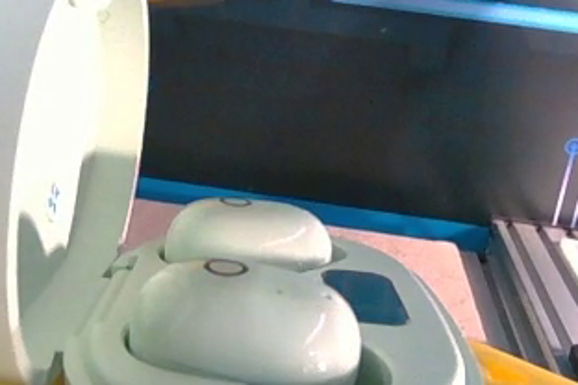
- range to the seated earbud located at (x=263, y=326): 6 centimetres
